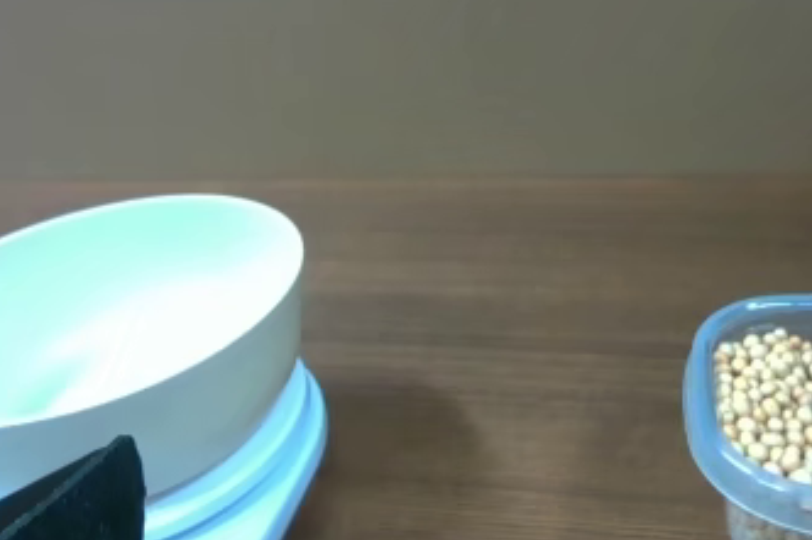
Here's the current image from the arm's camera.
The vertical direction in the image that takes the gripper away from the white scale seen at (x=218, y=519) is up.
Direction to move the gripper sideways, away from the white scale seen at (x=218, y=519): right.
In image terms, the vertical direction the white scale seen at (x=218, y=519) must move to reach the white bowl seen at (x=108, y=326) is up.
Horizontally, the white bowl seen at (x=108, y=326) falls on this side of the gripper in the photo: left
